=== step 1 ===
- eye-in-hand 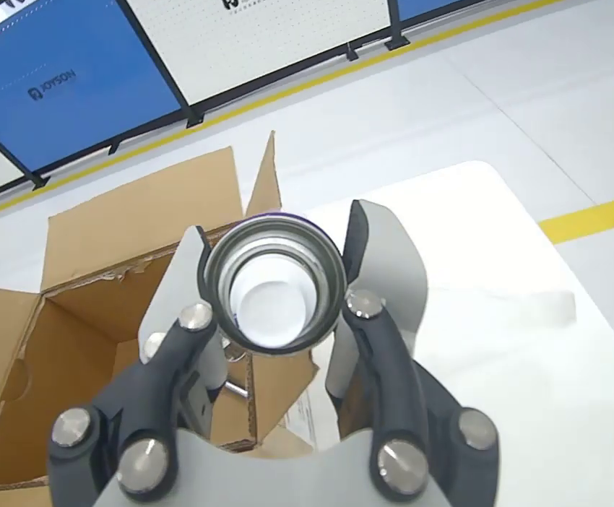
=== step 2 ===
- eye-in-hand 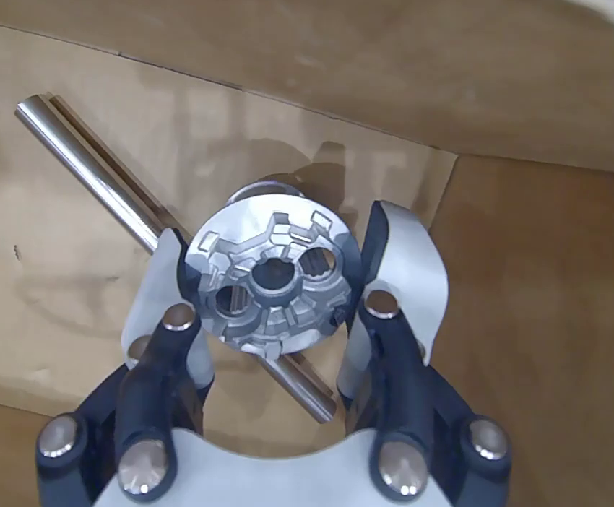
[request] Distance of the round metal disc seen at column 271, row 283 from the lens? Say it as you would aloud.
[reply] Eleven centimetres.
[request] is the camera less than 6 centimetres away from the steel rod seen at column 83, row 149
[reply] No.
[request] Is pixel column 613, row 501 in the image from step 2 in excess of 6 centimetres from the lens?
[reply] Yes.
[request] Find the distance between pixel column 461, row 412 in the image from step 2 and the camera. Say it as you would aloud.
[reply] Eight centimetres.
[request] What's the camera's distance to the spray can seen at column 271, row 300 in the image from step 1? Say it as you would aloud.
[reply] Nine centimetres.
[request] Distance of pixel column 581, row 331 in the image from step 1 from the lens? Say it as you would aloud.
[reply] Thirty-eight centimetres.
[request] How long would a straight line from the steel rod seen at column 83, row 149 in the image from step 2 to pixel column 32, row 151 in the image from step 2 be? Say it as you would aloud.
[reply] Three centimetres.
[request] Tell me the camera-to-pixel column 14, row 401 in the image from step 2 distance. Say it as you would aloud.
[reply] Twenty centimetres.
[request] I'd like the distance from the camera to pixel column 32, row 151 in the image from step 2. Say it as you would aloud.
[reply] Sixteen centimetres.
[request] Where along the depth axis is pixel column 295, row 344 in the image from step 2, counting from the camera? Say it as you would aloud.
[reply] Twelve centimetres.
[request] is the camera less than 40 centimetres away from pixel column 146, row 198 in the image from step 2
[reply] Yes.
